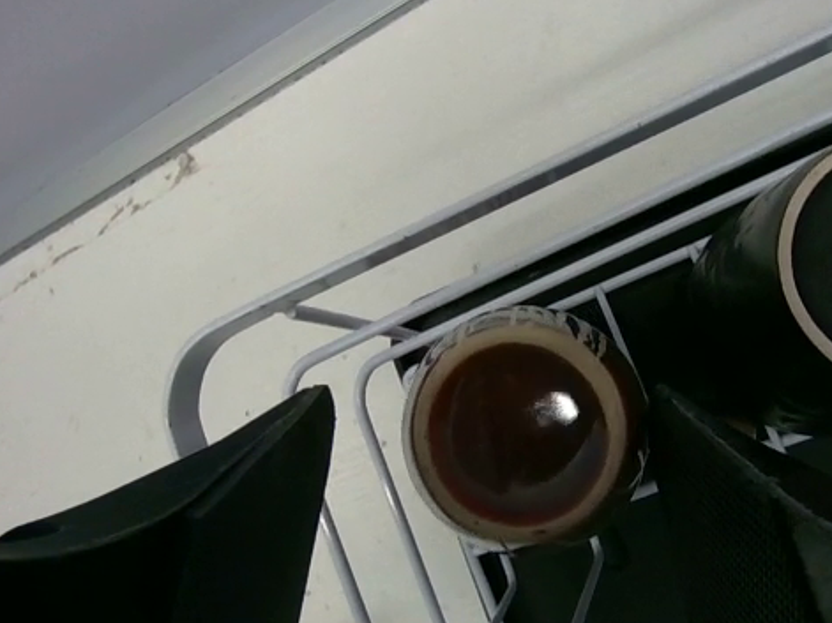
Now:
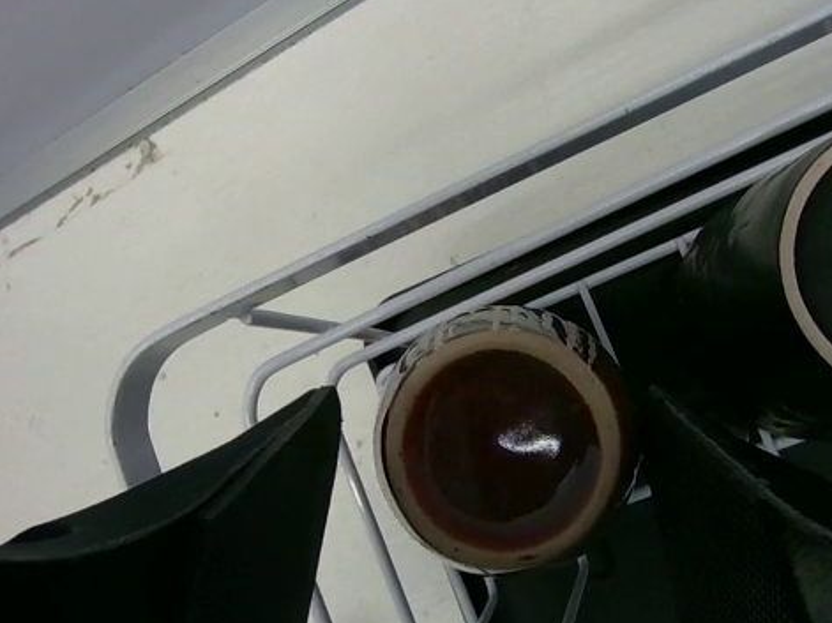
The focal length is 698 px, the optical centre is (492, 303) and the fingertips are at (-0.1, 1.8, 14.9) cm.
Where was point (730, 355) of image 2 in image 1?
[737, 353]
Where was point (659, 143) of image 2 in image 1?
[673, 155]
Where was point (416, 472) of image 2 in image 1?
[440, 454]
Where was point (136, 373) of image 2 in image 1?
[191, 362]
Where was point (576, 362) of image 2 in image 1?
[586, 355]
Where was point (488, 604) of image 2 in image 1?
[507, 591]
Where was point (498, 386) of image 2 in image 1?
[514, 375]
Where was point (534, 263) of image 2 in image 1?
[553, 268]
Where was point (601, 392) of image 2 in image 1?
[608, 382]
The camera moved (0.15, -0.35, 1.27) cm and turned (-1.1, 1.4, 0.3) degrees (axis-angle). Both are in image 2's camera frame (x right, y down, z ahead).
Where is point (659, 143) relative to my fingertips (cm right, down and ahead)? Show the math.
In image 1: (673, 155)
Lens distortion: small
Without the rotation = (673, 155) rotated by (1.1, -1.4, -0.3) degrees = (655, 141)
Disparity in x = 655 − 659 = -4 px, too small to triangulate
Depth ≈ 25.3 cm
Right of the camera = (x − centre x) × depth ÷ focal length = (659 − 492) × 25.3 ÷ 698 = 6.1 cm
Down from the camera = (y − centre y) × depth ÷ focal length = (143 − 303) × 25.3 ÷ 698 = -5.8 cm
From the fingertips = (right, down, depth) − fingertips = (6.1, -5.8, 25.3) − (-0.1, 1.8, 14.9) = (6.2, -7.6, 10.4) cm
Would closing now pinch that exact spot? no
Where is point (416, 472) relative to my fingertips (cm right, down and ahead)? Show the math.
In image 1: (440, 454)
Lens distortion: small
Without the rotation = (440, 454) rotated by (1.1, -1.4, -0.3) degrees = (424, 441)
Disparity in y = 441 − 472 = -31 px
Pixels from centre = 441 − 303 = 138 px
Depth = (focal length × move down − pixels from centre × move ahead) ÷ disparity = (698 × (-0.35) − 138 × 1.27) ÷ (-31) = (-244.3 − 175.26) ÷ (-31) = -419.56 ÷ (-31) = 13.5 cm
Right of the camera = (x − centre x) × depth ÷ focal length = (416 − 492) × 13.5 ÷ 698 = -1.5 cm
Down from the camera = (y − centre y) × depth ÷ focal length = (472 − 303) × 13.5 ÷ 698 = 3.3 cm
From the fingertips = (right, down, depth) − fingertips = (-1.5, 3.3, 13.5) − (-0.1, 1.8, 14.9) = (-1.4, 1.5, -1.4) cm
Would closing now pinch that exact spot? yes
